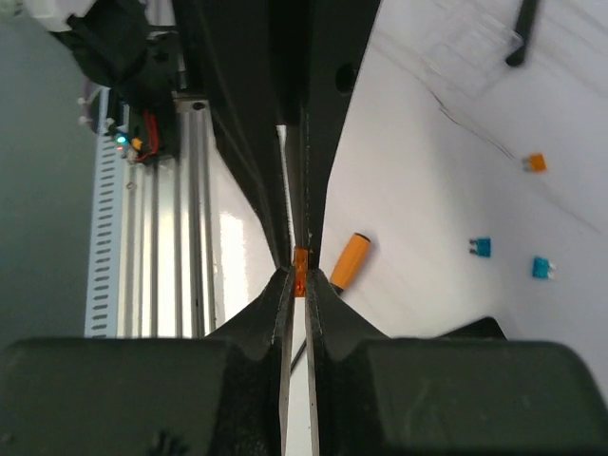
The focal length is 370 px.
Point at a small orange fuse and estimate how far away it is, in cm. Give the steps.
Location: (300, 261)
Opposite edges: (301, 248), (301, 296)
Apparent span = 296 - 248 = 48 px
Real span ≈ 1.9 cm
Distance from the camera = focal length * real span / apparent span = 370 * 1.9 / 48 = 14.6 cm
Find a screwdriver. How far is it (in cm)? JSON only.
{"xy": [351, 260], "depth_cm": 35.7}
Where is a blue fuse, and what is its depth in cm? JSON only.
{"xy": [482, 244], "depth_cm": 35.7}
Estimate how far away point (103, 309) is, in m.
0.420
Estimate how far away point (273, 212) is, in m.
0.144
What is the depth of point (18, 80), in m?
0.583
